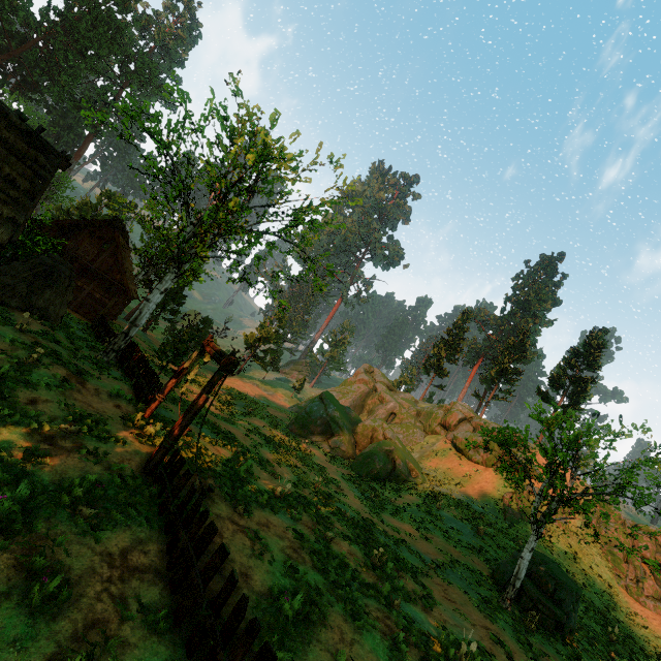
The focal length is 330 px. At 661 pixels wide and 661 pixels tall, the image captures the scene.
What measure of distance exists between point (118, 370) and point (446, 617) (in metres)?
17.4

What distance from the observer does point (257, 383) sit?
49.1 meters

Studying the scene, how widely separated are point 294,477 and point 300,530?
6.54m

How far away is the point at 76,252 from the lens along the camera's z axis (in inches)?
1045

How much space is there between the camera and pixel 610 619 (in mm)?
20359

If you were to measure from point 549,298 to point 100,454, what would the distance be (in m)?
74.0

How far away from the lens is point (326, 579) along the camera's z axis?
30.2 feet

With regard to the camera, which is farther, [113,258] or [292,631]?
[113,258]

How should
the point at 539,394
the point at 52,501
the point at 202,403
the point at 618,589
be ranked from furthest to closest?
the point at 539,394 → the point at 618,589 → the point at 202,403 → the point at 52,501

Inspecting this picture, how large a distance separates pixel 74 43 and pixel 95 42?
358 cm

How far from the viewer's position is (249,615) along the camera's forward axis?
22.0 feet

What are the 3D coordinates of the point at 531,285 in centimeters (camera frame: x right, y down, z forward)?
(3981, -890, 6550)

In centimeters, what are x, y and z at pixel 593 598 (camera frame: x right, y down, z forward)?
(1725, 1759, 2169)

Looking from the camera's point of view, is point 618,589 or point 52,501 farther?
point 618,589

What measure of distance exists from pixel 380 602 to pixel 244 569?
4.77m

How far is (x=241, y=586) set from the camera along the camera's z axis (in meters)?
7.30

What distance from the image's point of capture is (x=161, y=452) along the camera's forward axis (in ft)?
28.8

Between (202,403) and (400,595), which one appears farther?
(400,595)

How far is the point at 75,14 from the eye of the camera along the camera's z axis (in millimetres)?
55688

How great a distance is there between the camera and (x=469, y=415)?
1501 inches

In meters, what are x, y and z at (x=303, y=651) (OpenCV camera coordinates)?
(-0.55, 6.47, 6.67)

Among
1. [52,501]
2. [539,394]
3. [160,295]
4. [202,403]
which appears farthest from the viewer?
[539,394]

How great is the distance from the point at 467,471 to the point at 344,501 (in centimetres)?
1816
